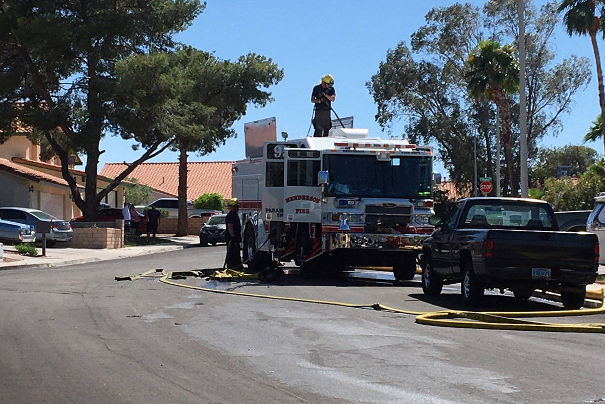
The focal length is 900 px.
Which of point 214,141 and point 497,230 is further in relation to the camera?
point 214,141

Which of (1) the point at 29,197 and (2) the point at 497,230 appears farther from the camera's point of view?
(1) the point at 29,197

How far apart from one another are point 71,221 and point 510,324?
3021 cm

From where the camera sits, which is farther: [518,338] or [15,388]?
[518,338]

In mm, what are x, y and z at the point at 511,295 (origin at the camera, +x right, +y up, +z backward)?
(4053, -1800, -17406)

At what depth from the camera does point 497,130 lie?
47.1m

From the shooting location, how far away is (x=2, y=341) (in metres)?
10.5

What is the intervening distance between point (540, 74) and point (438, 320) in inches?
2008

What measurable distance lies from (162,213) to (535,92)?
26.1 m

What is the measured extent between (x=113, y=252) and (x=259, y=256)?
13.6m

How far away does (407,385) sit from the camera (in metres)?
7.90

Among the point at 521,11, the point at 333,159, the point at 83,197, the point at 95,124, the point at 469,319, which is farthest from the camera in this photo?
the point at 83,197

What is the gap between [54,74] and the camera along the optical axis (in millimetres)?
38688

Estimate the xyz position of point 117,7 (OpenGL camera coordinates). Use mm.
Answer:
(-8134, 8511, -39500)

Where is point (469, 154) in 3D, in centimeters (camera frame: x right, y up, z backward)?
(1161, 331, -6250)

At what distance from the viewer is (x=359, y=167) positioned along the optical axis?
19.3 metres

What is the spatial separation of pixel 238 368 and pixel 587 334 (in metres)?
5.21

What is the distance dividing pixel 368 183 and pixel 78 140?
21.3 metres

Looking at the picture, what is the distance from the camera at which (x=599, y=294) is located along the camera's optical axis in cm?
1580

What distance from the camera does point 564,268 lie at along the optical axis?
46.2 ft

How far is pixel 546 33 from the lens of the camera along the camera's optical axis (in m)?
59.5

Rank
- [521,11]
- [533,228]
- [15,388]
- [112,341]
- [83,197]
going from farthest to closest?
1. [83,197]
2. [521,11]
3. [533,228]
4. [112,341]
5. [15,388]

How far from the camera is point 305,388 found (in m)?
7.74
